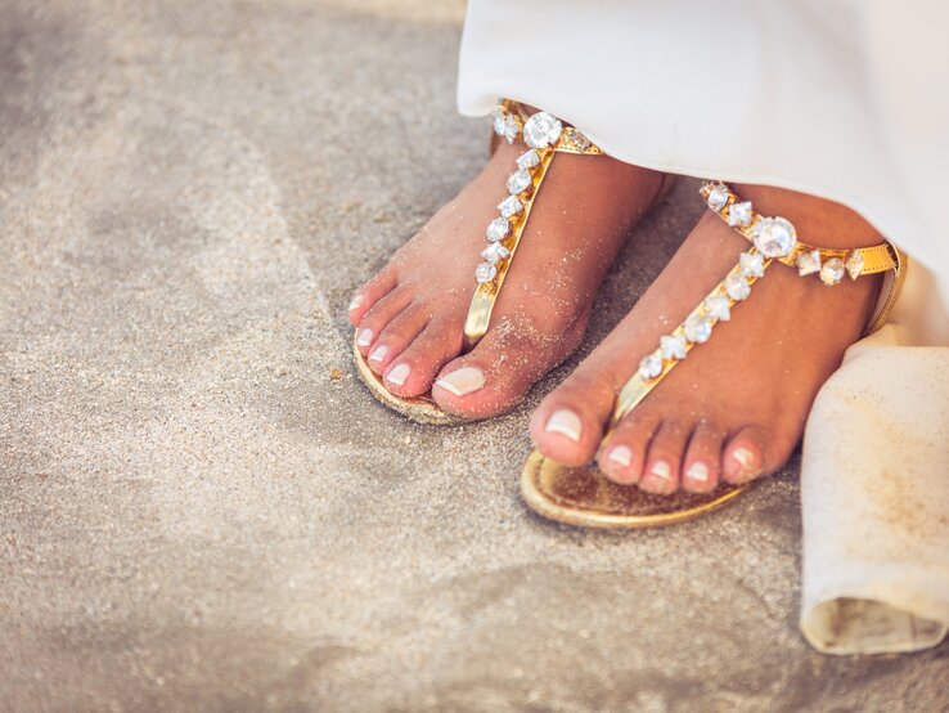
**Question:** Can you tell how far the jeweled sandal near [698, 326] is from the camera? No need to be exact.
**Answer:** From the lens, the jeweled sandal near [698, 326] is about 0.63 meters away.

